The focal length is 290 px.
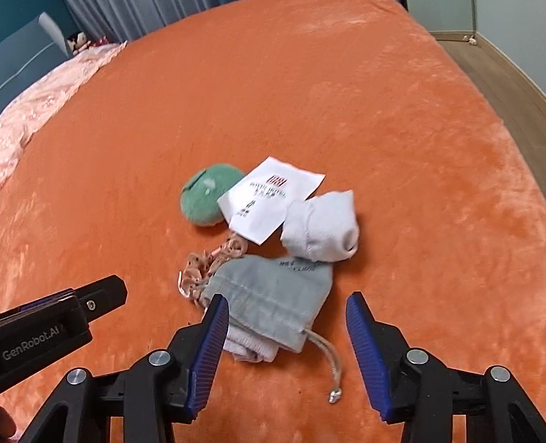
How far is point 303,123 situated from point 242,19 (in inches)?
30.41

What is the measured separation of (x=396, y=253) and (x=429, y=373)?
0.162m

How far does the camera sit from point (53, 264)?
0.350 metres

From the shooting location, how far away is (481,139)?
0.856 feet

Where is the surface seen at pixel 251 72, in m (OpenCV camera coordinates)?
(-0.044, -0.281, 0.503)

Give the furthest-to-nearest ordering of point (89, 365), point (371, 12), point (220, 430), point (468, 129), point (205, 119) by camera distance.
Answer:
point (371, 12), point (205, 119), point (468, 129), point (89, 365), point (220, 430)

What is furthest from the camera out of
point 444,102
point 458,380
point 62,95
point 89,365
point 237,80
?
point 62,95

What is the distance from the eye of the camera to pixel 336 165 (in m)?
0.295

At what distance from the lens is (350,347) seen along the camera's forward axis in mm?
185

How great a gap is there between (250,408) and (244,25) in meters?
0.964

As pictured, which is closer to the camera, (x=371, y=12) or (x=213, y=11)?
(x=371, y=12)

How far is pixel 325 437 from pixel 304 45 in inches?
24.64

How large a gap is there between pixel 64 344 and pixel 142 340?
0.562ft

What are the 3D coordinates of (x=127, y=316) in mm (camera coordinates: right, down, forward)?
(-146, 93, 256)

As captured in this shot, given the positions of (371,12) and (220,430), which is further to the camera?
(371,12)

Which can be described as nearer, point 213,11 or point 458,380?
point 458,380

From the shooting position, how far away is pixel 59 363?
0.239 metres

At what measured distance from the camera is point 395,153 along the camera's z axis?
282 mm

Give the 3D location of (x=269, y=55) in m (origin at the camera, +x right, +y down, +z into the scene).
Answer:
(-0.011, -0.341, 0.536)

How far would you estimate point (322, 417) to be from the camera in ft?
0.527

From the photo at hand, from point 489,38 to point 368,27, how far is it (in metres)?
1.498

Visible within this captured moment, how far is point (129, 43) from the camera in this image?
1.417m

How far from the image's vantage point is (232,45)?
2.161 ft
